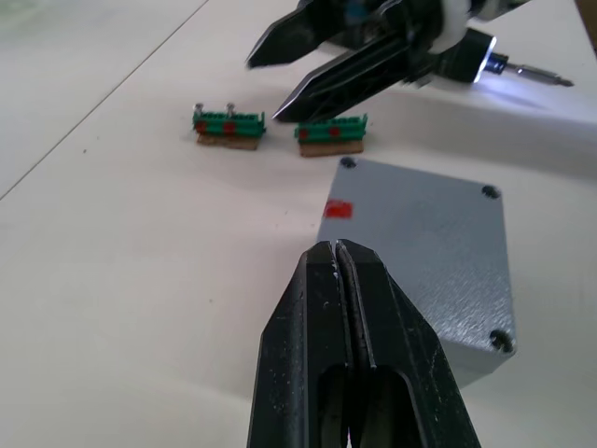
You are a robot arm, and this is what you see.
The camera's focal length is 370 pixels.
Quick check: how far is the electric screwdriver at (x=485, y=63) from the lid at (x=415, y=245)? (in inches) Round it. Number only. 9
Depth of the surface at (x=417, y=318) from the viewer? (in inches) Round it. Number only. 3
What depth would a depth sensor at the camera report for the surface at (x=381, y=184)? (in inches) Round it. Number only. 6
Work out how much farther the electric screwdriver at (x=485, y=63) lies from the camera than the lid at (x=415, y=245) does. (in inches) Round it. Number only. 6
